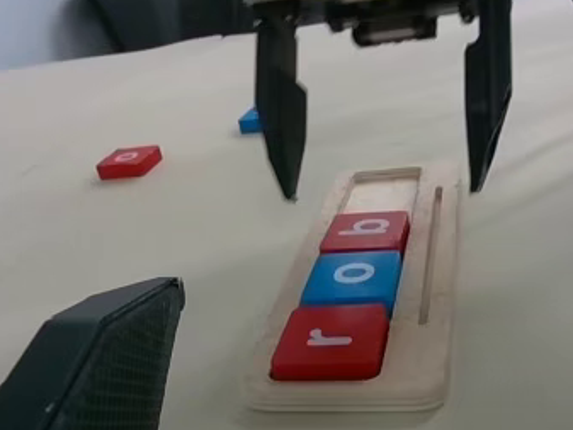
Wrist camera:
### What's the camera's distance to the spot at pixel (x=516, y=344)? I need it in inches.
Approximately 8.3 in.

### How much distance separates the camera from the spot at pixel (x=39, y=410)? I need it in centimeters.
Roughly 6.5 cm.

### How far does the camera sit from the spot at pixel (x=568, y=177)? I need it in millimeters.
The spot at pixel (x=568, y=177) sits about 321 mm away.

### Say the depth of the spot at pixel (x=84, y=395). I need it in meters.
About 0.069 m from the camera.

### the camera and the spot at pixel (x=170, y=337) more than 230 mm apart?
No

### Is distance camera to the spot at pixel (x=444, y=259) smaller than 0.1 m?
No

